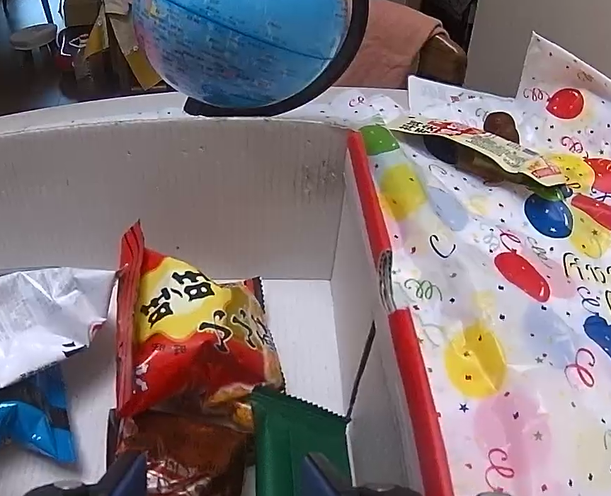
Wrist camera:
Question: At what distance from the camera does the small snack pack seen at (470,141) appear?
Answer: About 0.436 m.

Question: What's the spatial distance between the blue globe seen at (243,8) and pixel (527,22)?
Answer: About 0.797 m.

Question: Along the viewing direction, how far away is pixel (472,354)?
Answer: About 0.291 m.

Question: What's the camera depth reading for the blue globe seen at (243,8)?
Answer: About 0.269 m.

